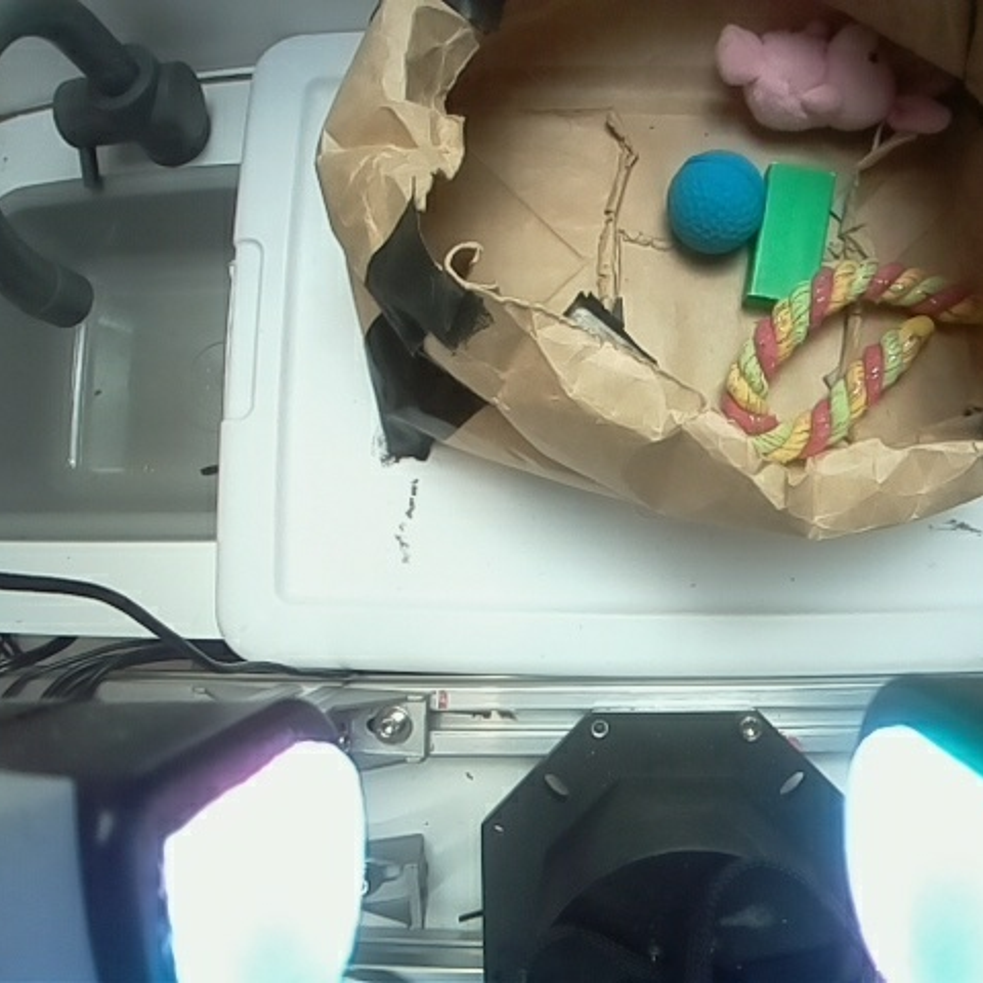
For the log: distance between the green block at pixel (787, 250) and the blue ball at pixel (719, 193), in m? 0.039 m
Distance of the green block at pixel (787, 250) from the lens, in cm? 28.8 cm
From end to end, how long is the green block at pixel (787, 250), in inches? 2.3 in
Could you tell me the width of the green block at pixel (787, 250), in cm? 3.0 cm
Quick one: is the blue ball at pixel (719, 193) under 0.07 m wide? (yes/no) yes
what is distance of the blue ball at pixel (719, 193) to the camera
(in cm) 27.6 cm
